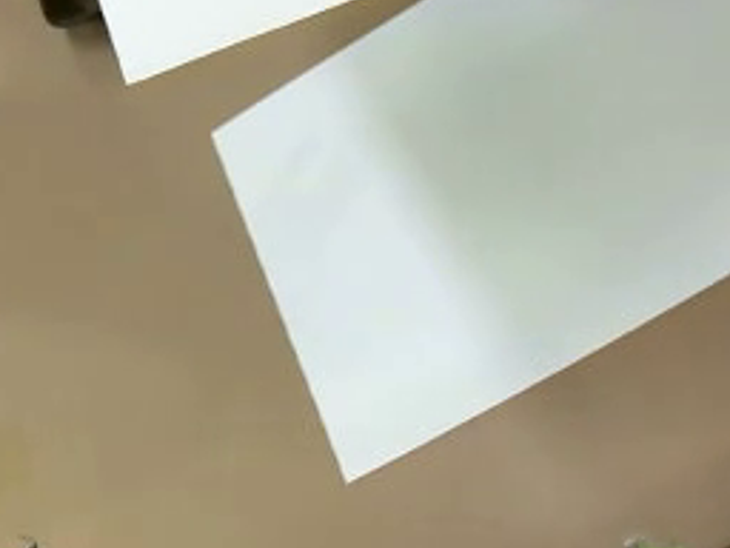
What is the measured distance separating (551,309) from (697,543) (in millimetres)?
117

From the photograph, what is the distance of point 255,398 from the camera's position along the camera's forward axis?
1.557 feet

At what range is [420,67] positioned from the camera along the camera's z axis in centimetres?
50.3

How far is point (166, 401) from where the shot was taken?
494mm

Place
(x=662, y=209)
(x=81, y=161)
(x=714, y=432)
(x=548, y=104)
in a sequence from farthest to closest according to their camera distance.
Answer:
1. (x=81, y=161)
2. (x=548, y=104)
3. (x=662, y=209)
4. (x=714, y=432)

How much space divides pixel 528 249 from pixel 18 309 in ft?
0.95

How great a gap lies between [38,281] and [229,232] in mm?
125

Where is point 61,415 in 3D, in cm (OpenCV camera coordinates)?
(-15.8, 7.4, 51.6)

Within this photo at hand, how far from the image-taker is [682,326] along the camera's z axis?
40.7cm

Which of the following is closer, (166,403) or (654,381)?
(654,381)

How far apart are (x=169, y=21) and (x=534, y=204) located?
232 millimetres

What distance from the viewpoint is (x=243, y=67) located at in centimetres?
55.0

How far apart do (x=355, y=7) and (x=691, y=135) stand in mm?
196

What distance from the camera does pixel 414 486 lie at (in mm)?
429

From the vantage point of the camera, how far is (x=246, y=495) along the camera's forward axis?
1.506 ft

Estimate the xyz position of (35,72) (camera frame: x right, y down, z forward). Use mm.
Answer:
(-207, -127, 618)

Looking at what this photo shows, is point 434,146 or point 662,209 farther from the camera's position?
point 434,146

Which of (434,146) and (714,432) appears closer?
(714,432)

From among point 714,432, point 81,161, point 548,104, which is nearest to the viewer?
point 714,432

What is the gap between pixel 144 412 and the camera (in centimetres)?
49.7

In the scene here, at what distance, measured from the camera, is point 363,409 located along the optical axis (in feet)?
1.48

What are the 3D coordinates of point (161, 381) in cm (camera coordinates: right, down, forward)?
(-10.0, 5.3, 49.9)

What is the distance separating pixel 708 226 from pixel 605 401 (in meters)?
0.09
